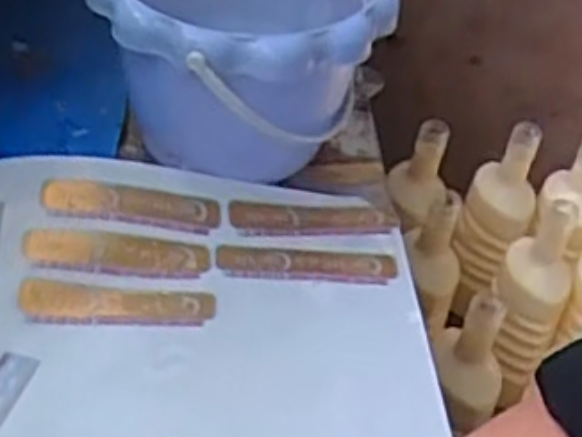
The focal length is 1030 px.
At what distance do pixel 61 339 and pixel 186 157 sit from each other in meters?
0.122

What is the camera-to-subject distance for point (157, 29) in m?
0.472

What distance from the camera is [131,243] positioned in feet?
1.660

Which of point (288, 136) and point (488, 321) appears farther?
point (488, 321)

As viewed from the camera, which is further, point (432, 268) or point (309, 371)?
point (432, 268)

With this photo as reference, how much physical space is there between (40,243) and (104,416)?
100mm

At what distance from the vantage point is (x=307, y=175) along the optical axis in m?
0.562

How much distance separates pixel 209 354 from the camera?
1.559ft

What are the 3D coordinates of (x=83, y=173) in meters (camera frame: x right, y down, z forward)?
(-0.105, -0.023, 0.519)

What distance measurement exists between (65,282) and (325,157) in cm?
17.0

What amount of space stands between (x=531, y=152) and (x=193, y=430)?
75.8cm

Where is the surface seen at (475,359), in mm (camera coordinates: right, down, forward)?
(165, 126, 939)

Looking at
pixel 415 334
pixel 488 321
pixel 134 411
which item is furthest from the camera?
pixel 488 321

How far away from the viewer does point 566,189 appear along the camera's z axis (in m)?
1.170

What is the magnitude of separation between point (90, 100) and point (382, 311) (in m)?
0.226

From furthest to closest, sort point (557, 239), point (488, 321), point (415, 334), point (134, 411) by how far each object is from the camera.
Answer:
1. point (557, 239)
2. point (488, 321)
3. point (415, 334)
4. point (134, 411)

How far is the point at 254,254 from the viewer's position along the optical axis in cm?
52.6

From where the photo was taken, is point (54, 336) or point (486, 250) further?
point (486, 250)

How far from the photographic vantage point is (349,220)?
553 mm

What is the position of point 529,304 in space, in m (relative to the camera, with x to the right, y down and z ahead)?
(0.243, 0.087, 1.073)

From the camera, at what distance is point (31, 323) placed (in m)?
0.473

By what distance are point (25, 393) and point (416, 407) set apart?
172 mm

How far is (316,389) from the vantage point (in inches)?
18.48
